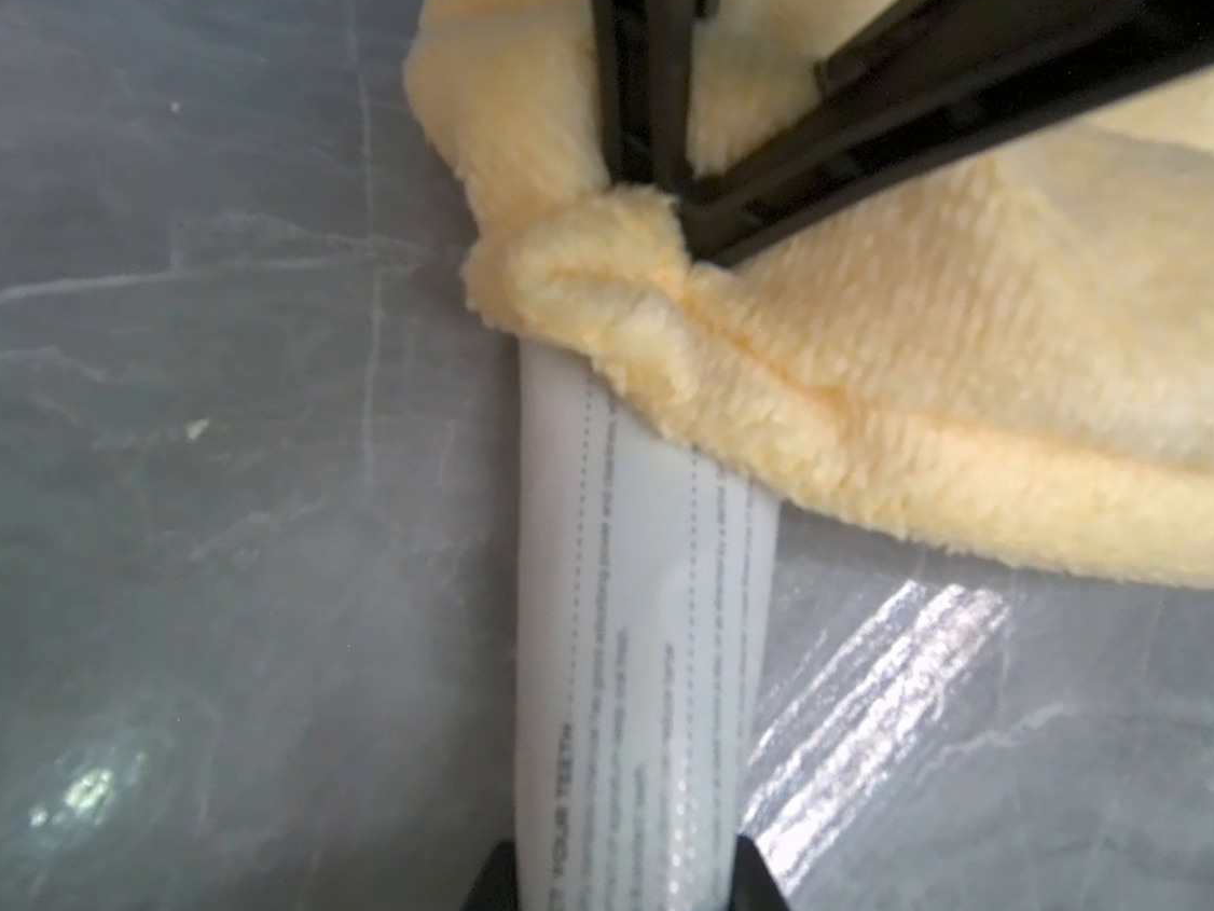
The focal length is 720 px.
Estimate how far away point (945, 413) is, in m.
0.089
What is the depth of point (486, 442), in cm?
10.9
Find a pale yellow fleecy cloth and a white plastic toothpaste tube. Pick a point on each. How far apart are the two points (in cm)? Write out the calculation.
Pale yellow fleecy cloth: at (1091, 356), depth: about 8.5 cm
White plastic toothpaste tube: at (645, 530), depth: about 8.8 cm
Offset across the image: about 5.6 cm
Depth offset = 8.8 - 8.5 = 0.3 cm
Distance = sqrt(offset across the image^2 + depth offset^2) = sqrt(5.6^2 + 0.3^2) = 5.6 cm
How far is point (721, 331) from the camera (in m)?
0.091
